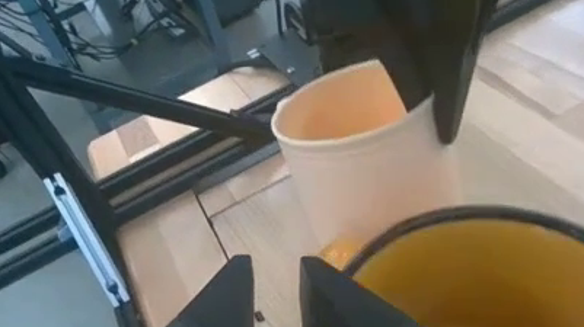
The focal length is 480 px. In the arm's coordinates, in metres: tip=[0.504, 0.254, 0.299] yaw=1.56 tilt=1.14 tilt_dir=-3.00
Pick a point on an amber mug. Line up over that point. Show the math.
Amber mug: pixel (504, 303)
Going straight down, the gripper lands: below the picture
Offset right in the picture ≈ 0.073 m
Offset up in the picture ≈ 0.052 m
Picture right, in the arm's axes = (cos(yaw), sin(yaw)) = (cos(1.56), sin(1.56)) = (0.011, 1.000)
Picture up, in the arm's axes = (-sin(yaw), cos(yaw)) = (-1.000, 0.011)
Move = offset right · picture right + offset up · picture up = 0.073 · (0.011, 1.000) + 0.052 · (-1.000, 0.011) = (-0.051, 0.074) m
Target = tip + move = (0.504, 0.254) + (-0.051, 0.074) = (0.453, 0.328) m
Length of the move = √((-0.051)² + 0.074²) = 0.090 m
Lined up already (within 0.02 m)? 0.090 ≥ 0.02, so no
